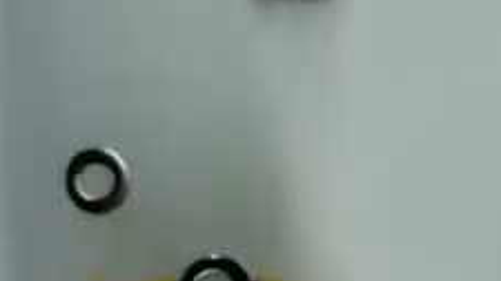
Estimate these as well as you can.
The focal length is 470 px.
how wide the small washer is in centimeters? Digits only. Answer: 1.9
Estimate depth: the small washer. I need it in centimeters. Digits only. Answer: 13.4
